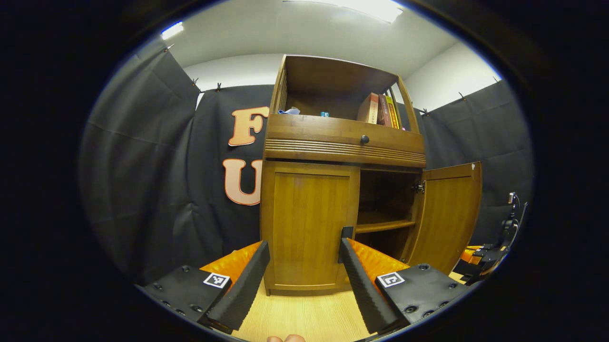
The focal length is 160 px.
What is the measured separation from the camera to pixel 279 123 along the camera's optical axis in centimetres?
41.8

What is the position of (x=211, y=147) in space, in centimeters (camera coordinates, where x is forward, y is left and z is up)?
(88.7, 62.5, 20.6)

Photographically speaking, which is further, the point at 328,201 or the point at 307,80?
the point at 307,80

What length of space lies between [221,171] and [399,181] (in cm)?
101.0

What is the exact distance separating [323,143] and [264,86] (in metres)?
0.97

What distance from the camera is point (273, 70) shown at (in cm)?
105.6

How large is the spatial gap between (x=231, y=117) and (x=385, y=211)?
3.803 ft

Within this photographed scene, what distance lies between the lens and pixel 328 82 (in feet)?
2.31

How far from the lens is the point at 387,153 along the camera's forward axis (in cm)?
42.6

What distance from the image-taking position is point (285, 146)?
40.7 centimetres

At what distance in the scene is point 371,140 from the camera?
42.7 cm

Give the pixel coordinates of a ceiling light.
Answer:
[376,8]

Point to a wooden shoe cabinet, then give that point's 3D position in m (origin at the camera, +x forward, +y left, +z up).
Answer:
(333, 142), at (0.418, -0.083, 0.100)

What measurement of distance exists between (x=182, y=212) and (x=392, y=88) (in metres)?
1.54

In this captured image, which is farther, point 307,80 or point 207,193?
point 207,193

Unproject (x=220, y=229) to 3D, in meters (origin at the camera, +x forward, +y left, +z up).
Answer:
(0.898, 0.596, -0.449)

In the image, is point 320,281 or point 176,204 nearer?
point 320,281

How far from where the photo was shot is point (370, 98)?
0.62 m

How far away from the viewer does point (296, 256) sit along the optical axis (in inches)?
15.60
